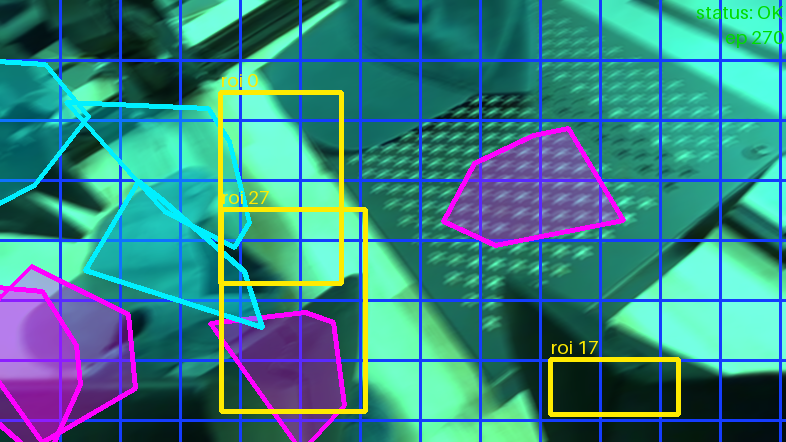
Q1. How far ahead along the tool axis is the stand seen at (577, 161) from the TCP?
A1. 14.6 cm

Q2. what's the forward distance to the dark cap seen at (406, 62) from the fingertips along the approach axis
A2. 18.5 cm

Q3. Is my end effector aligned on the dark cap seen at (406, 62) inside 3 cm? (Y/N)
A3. N

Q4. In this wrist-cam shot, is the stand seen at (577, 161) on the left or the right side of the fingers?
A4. right

